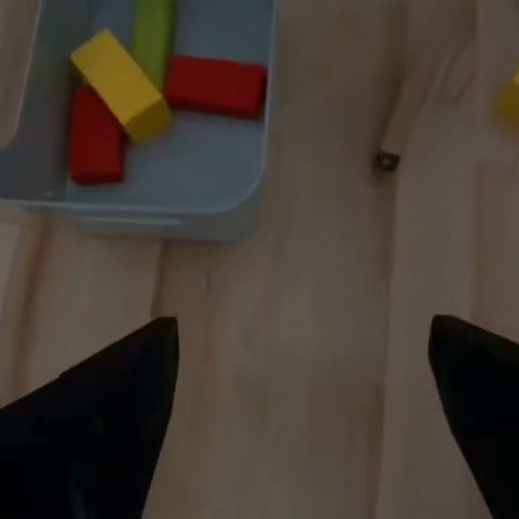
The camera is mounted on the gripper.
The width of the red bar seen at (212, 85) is 0.033 m.
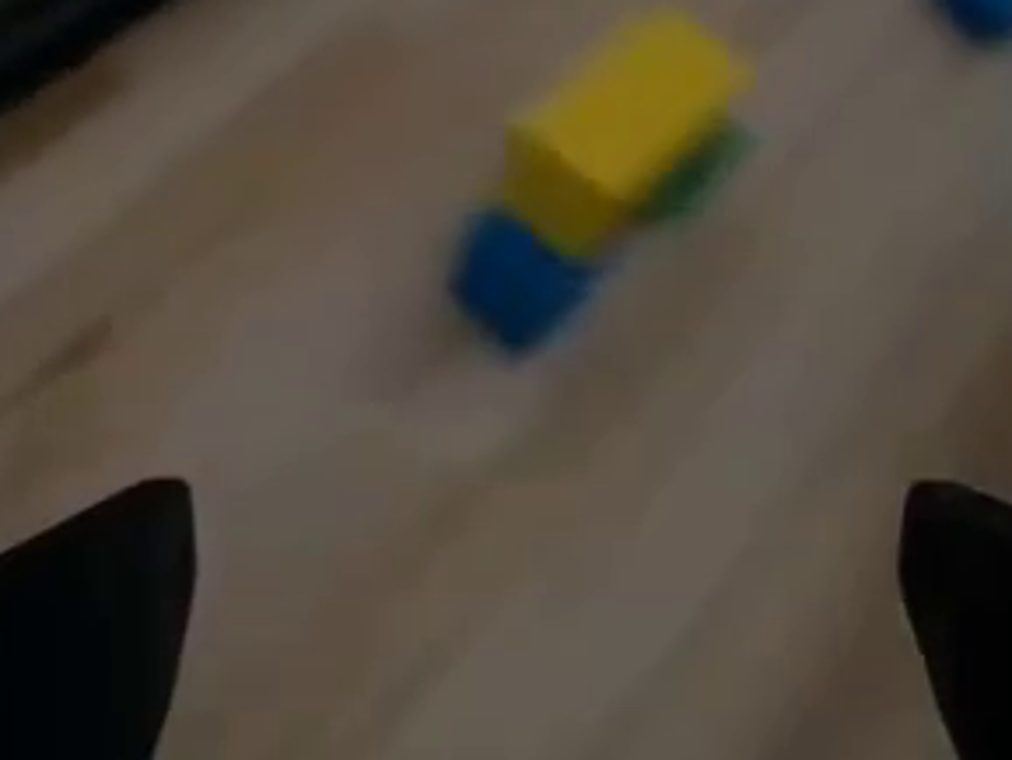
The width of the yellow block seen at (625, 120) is 0.032 m.
